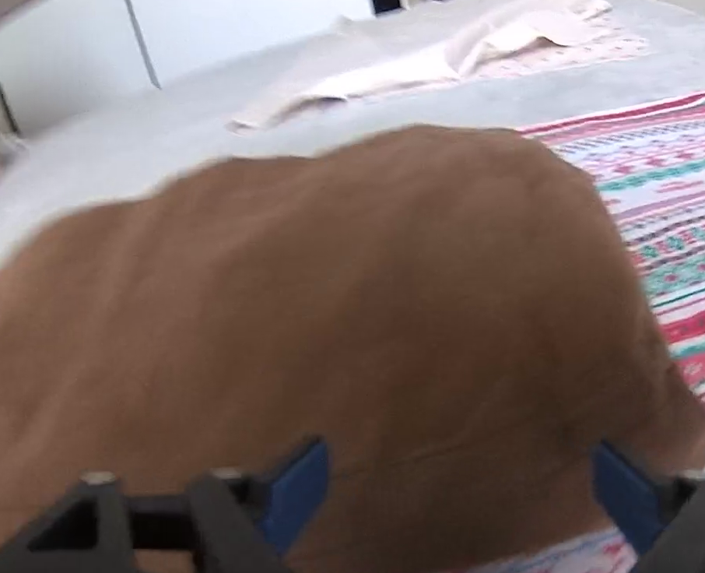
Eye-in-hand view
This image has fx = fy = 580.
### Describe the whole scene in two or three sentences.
A large brown cloth fills most of the view, lying over a colourful striped, patterned cloth on a grey surface. A pale pinkish cloth lies crumpled farther back, with white panels behind it. Two dark gripper jaws with blue pads reach in from the bottom of the view.

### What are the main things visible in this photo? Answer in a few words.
Brown cloth, patterned striped cloth, pale pink cloth, grey surface, gripper jaws

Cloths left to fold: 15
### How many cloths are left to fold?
15 cloths

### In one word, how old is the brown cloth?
Unknown

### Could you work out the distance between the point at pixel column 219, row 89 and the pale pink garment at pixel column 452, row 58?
around 59.1cm

